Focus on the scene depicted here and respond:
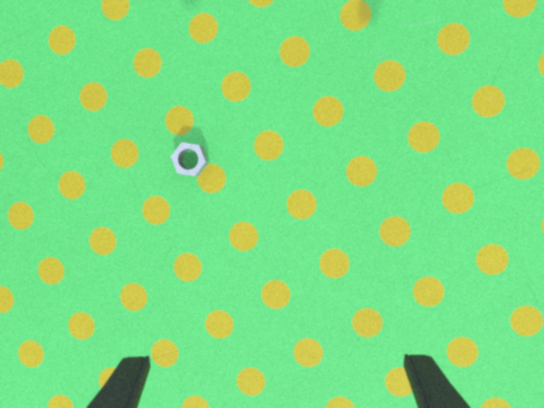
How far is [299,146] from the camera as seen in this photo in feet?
0.881

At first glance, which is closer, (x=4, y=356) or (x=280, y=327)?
(x=280, y=327)

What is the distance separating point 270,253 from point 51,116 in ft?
0.464

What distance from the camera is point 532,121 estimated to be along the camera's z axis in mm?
254

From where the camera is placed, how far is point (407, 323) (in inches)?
10.51

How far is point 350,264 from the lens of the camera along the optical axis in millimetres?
269

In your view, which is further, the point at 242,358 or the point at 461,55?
the point at 242,358

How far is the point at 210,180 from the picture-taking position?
0.903ft

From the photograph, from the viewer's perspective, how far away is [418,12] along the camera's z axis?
257mm

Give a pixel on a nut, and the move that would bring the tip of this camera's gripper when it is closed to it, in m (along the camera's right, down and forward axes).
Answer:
[180,154], offset (-0.049, -0.072, 0.117)

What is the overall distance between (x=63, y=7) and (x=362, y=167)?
0.595 feet

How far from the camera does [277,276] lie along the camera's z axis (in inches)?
10.78

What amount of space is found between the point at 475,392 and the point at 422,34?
182 millimetres

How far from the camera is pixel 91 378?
29.0 centimetres

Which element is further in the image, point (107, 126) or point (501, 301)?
point (107, 126)

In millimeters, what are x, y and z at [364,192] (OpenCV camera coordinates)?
(47, -6, 266)

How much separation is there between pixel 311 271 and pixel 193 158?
0.283 feet

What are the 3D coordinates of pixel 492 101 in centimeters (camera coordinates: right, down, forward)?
(10.8, -5.0, 25.5)
